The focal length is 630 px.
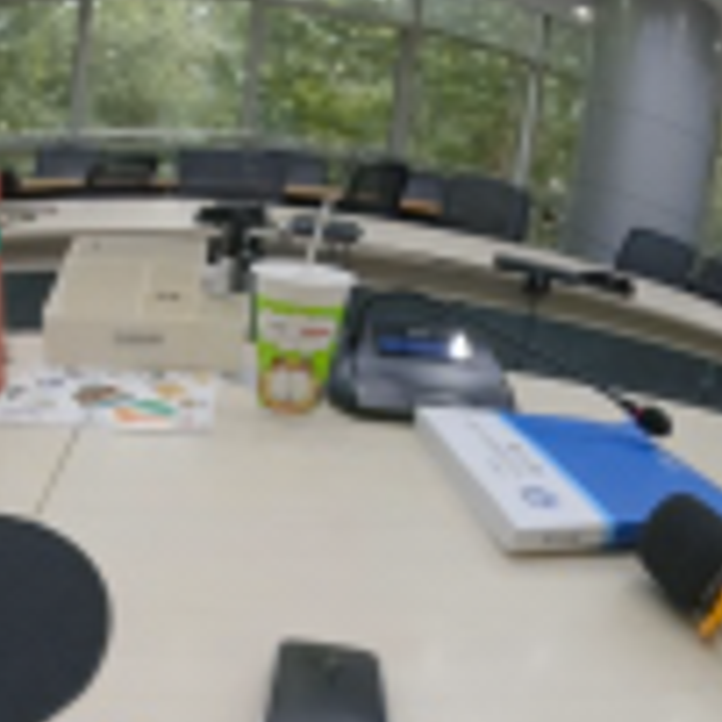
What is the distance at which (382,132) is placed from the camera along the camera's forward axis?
522.8cm

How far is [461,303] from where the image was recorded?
1.839 meters

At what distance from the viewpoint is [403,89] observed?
16.825ft

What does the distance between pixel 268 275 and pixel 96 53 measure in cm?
502.9

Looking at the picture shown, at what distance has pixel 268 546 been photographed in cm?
38.7

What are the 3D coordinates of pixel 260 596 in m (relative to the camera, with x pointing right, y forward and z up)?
(-0.057, 0.341, -0.135)

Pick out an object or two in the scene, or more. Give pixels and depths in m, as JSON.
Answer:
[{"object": "blue book", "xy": [561, 475], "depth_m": 0.511}, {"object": "pale table", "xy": [225, 546], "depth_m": 0.379}, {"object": "green-banded cup", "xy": [310, 339], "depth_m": 0.543}]

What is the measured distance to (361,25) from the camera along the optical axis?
15.885 ft

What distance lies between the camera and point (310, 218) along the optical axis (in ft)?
5.898

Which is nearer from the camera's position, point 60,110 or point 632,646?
point 632,646

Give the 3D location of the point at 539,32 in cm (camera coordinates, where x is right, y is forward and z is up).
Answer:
(174.0, 507.7, 319.7)

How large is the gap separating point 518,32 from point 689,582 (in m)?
5.884

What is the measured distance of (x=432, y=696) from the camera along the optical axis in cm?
28.8

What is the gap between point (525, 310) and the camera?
187.1 centimetres

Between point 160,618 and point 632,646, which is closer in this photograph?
point 160,618

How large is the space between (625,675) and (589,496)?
17.5cm

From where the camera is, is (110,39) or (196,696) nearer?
(196,696)

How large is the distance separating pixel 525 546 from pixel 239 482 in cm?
21.7
